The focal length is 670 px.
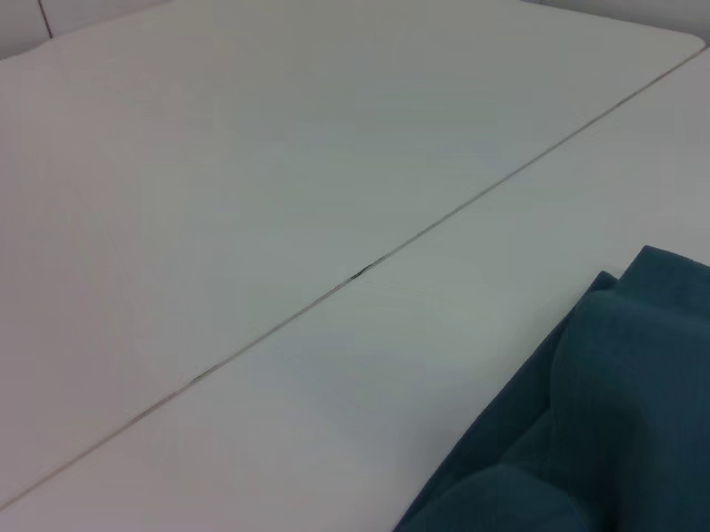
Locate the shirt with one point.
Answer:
[599, 411]

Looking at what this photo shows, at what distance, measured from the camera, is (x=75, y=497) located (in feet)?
0.920

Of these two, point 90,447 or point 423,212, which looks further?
point 423,212

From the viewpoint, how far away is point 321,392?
0.314m

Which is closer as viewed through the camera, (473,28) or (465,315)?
(465,315)

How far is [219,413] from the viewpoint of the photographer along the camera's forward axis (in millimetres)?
310

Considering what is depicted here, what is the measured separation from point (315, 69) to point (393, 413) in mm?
434

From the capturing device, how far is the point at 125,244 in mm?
429

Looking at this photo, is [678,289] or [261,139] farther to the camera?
[261,139]

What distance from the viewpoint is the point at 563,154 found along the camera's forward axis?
1.566 ft

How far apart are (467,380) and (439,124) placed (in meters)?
0.275

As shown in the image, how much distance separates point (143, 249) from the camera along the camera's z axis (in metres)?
0.423

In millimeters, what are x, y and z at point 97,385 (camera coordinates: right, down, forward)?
(-122, 56, 331)

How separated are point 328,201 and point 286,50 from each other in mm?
304

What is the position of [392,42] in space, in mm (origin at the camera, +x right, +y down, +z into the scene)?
(45, -231, 686)

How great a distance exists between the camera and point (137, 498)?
277 mm

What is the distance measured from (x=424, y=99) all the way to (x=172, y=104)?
0.731ft

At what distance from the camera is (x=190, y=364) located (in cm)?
33.7
